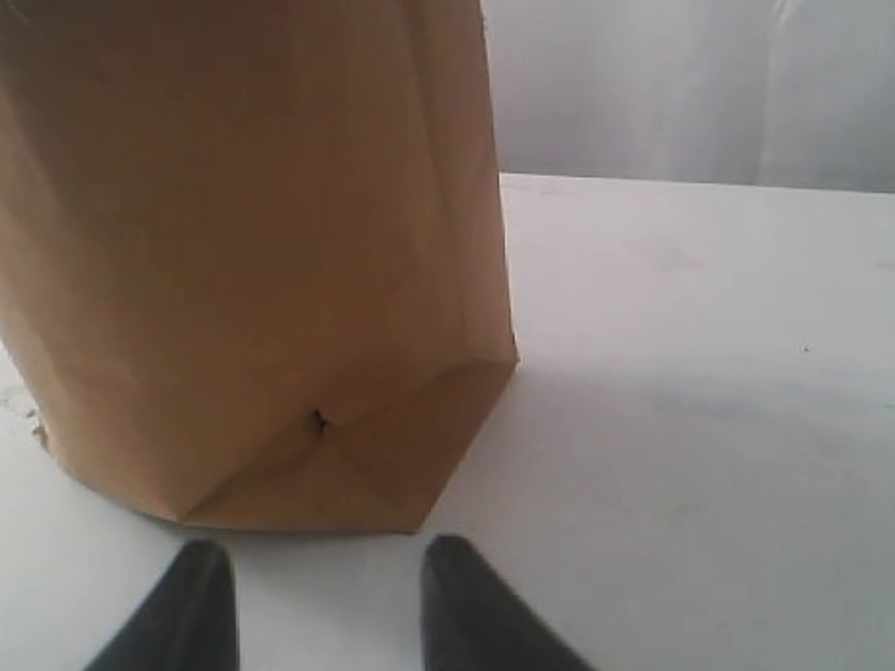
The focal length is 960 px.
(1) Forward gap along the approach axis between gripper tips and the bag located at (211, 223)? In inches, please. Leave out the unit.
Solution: 7.8
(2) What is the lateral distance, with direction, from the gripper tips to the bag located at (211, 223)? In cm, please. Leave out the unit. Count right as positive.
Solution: -3.0
